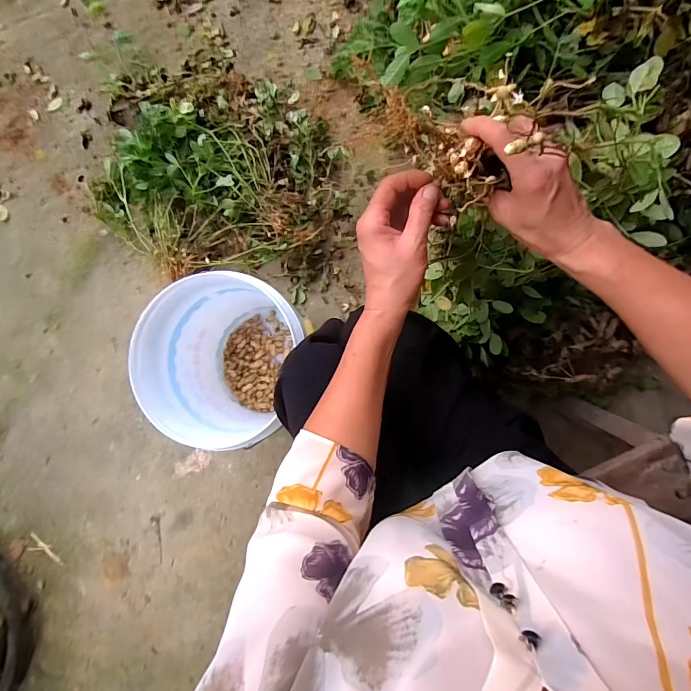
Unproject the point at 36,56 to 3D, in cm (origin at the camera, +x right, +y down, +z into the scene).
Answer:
(-96.3, -90.1, 121.1)

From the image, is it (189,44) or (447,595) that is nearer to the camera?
(447,595)

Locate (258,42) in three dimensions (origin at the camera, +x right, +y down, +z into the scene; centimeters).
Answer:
(-24.4, -85.4, 109.8)

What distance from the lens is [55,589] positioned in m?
1.027

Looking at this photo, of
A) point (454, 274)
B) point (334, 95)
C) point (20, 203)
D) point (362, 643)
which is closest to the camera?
point (362, 643)

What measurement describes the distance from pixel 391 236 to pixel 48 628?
133.9cm

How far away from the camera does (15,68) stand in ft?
4.044

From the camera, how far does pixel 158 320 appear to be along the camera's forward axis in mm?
712

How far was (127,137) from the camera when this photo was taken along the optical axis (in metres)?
1.002

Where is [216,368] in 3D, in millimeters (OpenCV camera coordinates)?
(-317, 56, 959)

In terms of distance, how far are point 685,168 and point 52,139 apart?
5.137ft

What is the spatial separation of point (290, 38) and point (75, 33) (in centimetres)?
68.0

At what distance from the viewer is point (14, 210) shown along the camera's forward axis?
120.1 centimetres

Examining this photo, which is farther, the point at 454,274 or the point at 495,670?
the point at 454,274

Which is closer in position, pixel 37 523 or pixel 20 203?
pixel 37 523

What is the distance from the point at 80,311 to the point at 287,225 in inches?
27.17

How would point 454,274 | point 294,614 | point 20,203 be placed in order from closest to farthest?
point 294,614 < point 454,274 < point 20,203

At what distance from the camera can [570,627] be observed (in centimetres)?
21.8

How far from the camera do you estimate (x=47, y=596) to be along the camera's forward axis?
1028mm

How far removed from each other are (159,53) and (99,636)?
1.625 metres

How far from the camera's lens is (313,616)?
0.264 m

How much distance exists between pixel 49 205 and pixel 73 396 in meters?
0.571

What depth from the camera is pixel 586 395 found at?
91.5cm
